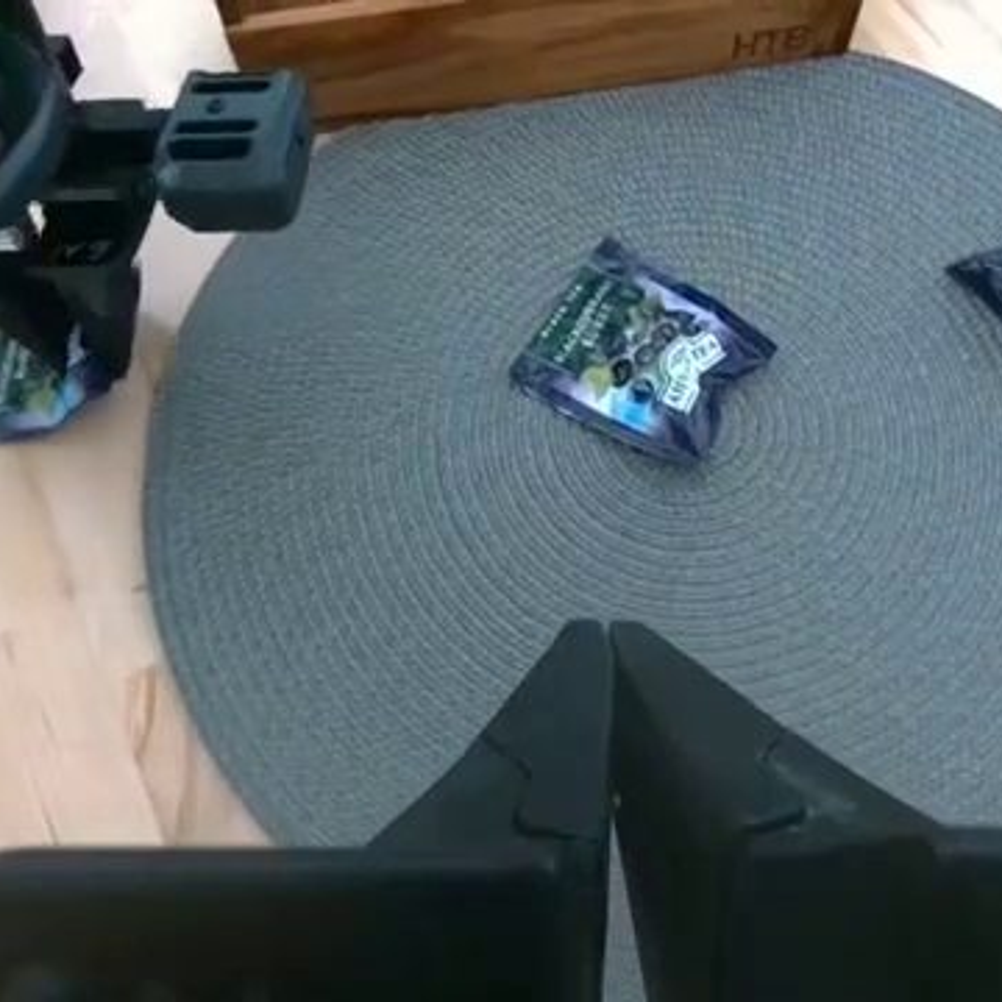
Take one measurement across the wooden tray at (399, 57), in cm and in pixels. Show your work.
Actual size ≈ 21.3 cm
Edges: (240, 62), (775, 62)
Size in pixels = 775 - 240 = 535 px
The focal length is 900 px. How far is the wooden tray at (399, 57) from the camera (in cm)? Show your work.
Distance = focal length * actual size / size in pixels = 900 * 21.3 / 535 = 35.8 cm
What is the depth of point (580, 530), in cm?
29.6
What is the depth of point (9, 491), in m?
0.315
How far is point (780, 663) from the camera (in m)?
0.275
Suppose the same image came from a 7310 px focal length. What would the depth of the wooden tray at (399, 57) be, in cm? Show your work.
Distance = focal length * actual size / size in pixels = 7310 * 21.3 / 535 = 291.0 cm
